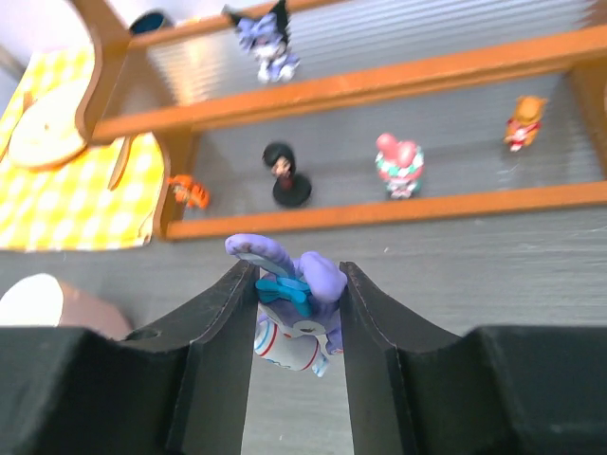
From the viewpoint of this photo, the purple-blue toy at pixel (302, 284) is 129 mm away.
From the viewpoint of this photo, the point at (399, 109) is 454 mm away.
From the viewpoint of this photo, the point at (49, 398) is 34 mm away.
From the viewpoint of this photo, the point at (141, 212) is 485 mm away.
From the viewpoint of this photo, the point at (550, 317) is 315 mm away.
From the viewpoint of this photo, the point at (427, 133) is 427 mm away.
In camera coordinates, the point at (339, 161) has a depth of 441 mm.
The range from the camera to the point at (159, 117) is 326 mm.
